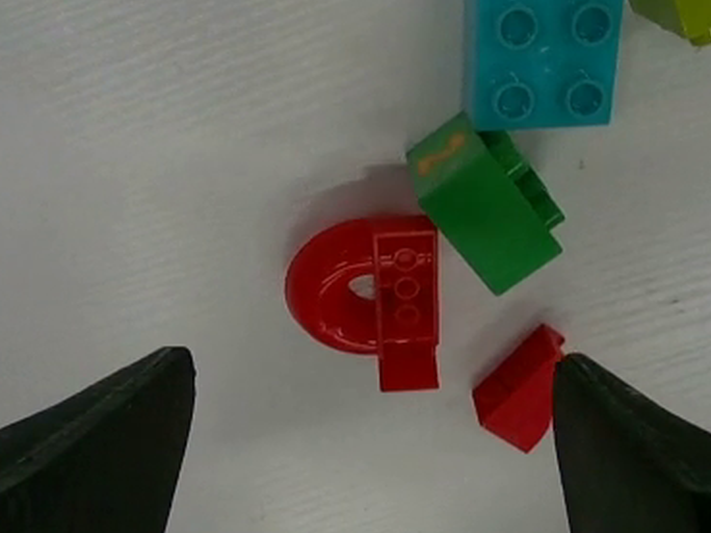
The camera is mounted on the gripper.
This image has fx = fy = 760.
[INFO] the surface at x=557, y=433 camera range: 14.1 cm
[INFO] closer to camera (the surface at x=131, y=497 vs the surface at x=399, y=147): the surface at x=131, y=497
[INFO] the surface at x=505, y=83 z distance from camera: 15.8 cm
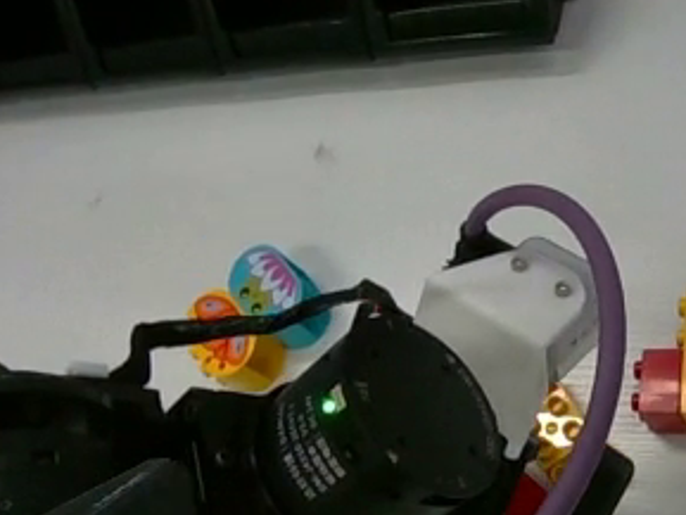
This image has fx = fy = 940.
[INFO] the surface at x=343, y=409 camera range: 22.5 cm
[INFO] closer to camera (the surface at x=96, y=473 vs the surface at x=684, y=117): the surface at x=96, y=473
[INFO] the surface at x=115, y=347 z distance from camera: 64.2 cm
